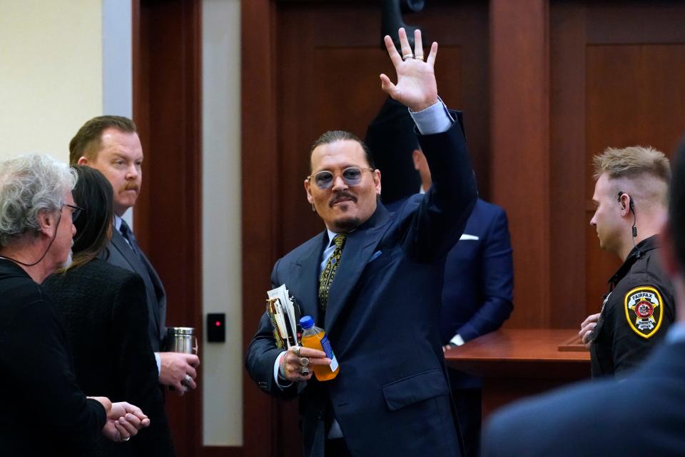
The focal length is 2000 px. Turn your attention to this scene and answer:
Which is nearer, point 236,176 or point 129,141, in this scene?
point 129,141

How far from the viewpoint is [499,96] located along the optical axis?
30.9 feet

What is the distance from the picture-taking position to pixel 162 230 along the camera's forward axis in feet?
32.2

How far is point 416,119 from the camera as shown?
5086 mm

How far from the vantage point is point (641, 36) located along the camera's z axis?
9578mm

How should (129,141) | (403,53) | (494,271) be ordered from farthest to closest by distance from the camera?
(494,271) > (129,141) > (403,53)

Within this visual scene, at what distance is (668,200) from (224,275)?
7979mm

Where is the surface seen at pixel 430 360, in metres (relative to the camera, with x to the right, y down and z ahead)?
(0.24, 0.36, 5.44)

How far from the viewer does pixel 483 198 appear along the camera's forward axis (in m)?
9.80

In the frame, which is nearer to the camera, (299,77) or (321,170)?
(321,170)

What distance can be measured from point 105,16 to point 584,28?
2484mm

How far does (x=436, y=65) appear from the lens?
32.4 feet

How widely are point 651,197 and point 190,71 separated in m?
4.46

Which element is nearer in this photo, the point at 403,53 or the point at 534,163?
the point at 403,53

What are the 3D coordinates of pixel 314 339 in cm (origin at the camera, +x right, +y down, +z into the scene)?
(-8, 30, 534)

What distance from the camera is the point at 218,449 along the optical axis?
32.3ft

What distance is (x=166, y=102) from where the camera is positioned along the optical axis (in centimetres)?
977

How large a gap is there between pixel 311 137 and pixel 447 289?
166 cm

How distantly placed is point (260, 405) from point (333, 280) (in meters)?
4.21

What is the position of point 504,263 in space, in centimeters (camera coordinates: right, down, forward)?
(70, 15, 870)

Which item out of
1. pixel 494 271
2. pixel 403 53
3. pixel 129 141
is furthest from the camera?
pixel 494 271

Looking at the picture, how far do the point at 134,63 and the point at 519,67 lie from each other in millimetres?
1824

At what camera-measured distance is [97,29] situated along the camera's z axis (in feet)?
27.6
